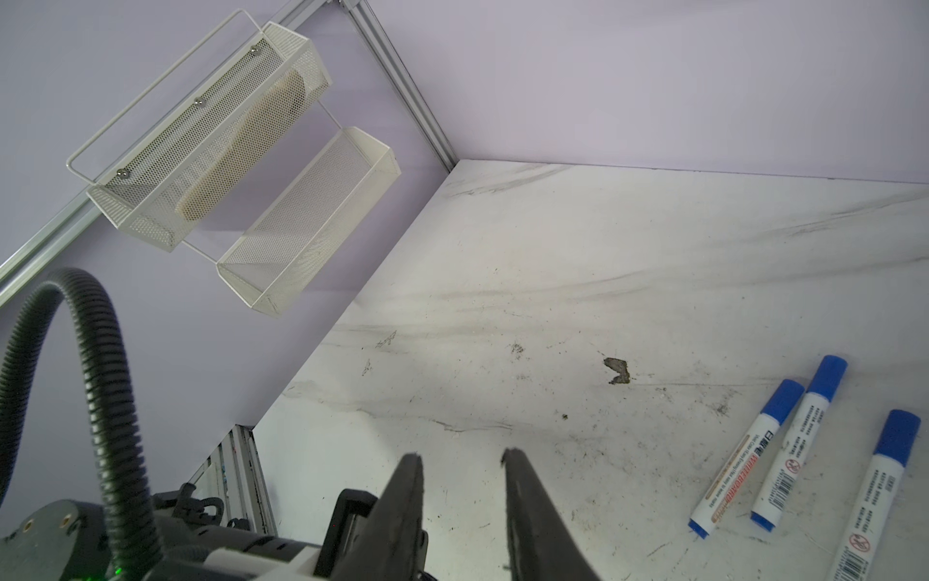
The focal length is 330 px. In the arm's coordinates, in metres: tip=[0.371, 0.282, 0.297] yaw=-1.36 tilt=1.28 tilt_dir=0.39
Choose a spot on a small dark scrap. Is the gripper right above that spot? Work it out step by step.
Small dark scrap: at (611, 361)
Spot straight below the gripper: (622, 559)
Gap right in the picture ≈ 0.042 m (as if seen from straight overhead; perspective puts the point's pixel left of the landing spot)
Gap up in the picture ≈ 0.156 m
Picture right, in the arm's axes = (cos(yaw), sin(yaw)) = (cos(-1.36), sin(-1.36)) = (0.209, -0.978)
Picture up, in the arm's axes = (-sin(yaw), cos(yaw)) = (0.978, 0.209)
Move = gap right * picture right + gap up * picture up = 0.042 * (0.209, -0.978) + 0.156 * (0.978, 0.209) = (0.161, -0.008) m
New position = tip + move = (0.371, 0.282) + (0.161, -0.008) = (0.532, 0.274) m
Length of the move = sqrt(0.161^2 + (-0.008)^2) = 0.161 m
Lined up (within 0.02 m)? 0.161 >= 0.02, so no
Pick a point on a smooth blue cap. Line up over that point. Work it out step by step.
Smooth blue cap: at (833, 366)
Spot straight below the gripper: (622, 559)
Gap right in the picture ≈ 0.196 m
Gap up in the picture ≈ 0.099 m
Picture right, in the arm's axes = (cos(yaw), sin(yaw)) = (cos(-1.36), sin(-1.36)) = (0.209, -0.978)
Picture up, in the arm's axes = (-sin(yaw), cos(yaw)) = (0.978, 0.209)
Move = gap right * picture right + gap up * picture up = 0.196 * (0.209, -0.978) + 0.099 * (0.978, 0.209) = (0.138, -0.171) m
New position = tip + move = (0.371, 0.282) + (0.138, -0.171) = (0.509, 0.111) m
Length of the move = sqrt(0.138^2 + (-0.171)^2) = 0.220 m
Lined up to begin with (within 0.02 m)? 0.220 >= 0.02, so no
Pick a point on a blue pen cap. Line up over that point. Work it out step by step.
Blue pen cap: at (785, 398)
Spot straight below the gripper: (622, 559)
Gap right in the picture ≈ 0.157 m
Gap up in the picture ≈ 0.085 m
Picture right, in the arm's axes = (cos(yaw), sin(yaw)) = (cos(-1.36), sin(-1.36)) = (0.209, -0.978)
Picture up, in the arm's axes = (-sin(yaw), cos(yaw)) = (0.978, 0.209)
Move = gap right * picture right + gap up * picture up = 0.157 * (0.209, -0.978) + 0.085 * (0.978, 0.209) = (0.116, -0.136) m
New position = tip + move = (0.371, 0.282) + (0.116, -0.136) = (0.487, 0.146) m
Length of the move = sqrt(0.116^2 + (-0.136)^2) = 0.179 m
Lined up to begin with (within 0.02 m)? 0.179 >= 0.02, so no
